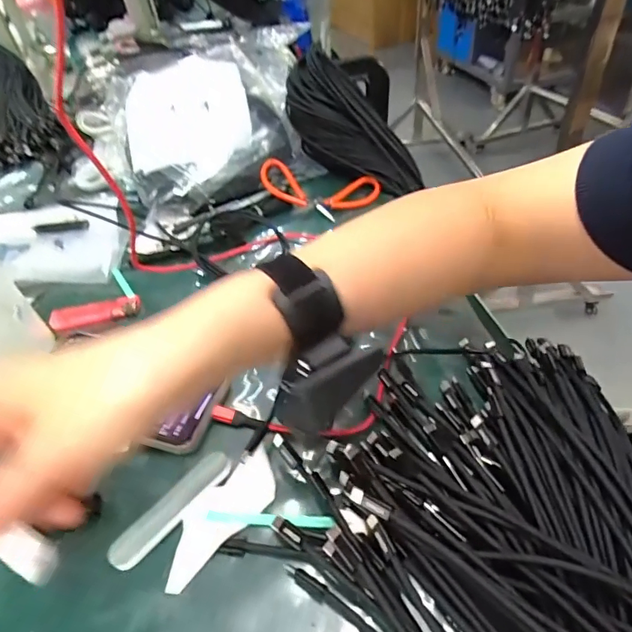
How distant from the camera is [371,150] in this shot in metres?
0.548

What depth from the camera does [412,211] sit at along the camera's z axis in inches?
11.29

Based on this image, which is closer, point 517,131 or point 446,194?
point 446,194

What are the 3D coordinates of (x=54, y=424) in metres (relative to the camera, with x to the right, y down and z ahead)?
(-0.105, 0.044, 0.189)

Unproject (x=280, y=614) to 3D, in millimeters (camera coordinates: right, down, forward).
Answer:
(-19, 166, 258)

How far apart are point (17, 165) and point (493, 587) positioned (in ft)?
2.742

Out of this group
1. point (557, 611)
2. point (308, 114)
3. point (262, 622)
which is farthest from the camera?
point (308, 114)

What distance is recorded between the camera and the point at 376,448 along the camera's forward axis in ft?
1.021

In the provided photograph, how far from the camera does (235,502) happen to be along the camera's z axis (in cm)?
29.7

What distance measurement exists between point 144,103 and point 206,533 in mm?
547

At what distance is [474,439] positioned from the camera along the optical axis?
30.1 cm

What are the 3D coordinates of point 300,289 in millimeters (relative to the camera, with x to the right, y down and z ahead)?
(-8, -14, 233)

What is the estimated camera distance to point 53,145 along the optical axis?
743 mm

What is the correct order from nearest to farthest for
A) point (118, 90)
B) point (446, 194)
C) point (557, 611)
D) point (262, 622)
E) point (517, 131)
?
point (557, 611) < point (262, 622) < point (446, 194) < point (118, 90) < point (517, 131)

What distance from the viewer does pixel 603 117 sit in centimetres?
193.8

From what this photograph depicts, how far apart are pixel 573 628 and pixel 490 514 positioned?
5.9 centimetres

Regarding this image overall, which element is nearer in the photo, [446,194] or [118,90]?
[446,194]

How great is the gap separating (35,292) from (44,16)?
41.20 inches

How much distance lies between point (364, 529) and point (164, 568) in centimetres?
12.1

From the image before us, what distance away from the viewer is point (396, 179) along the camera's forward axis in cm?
55.4

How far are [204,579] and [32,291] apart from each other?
357mm

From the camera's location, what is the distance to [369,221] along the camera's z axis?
28.0 centimetres

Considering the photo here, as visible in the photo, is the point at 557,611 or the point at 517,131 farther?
the point at 517,131
